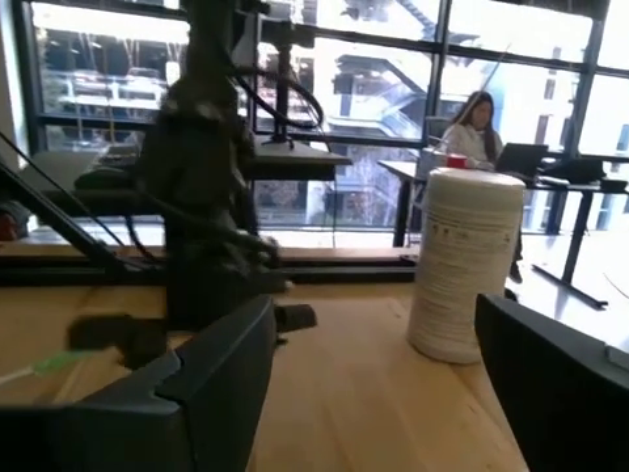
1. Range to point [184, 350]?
About 74 millimeters.
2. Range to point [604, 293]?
About 2803 millimeters.
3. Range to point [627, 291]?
About 2843 millimeters.
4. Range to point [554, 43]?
About 3619 millimeters.
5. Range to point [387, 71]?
About 3501 millimeters.
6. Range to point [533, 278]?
About 3046 millimeters.
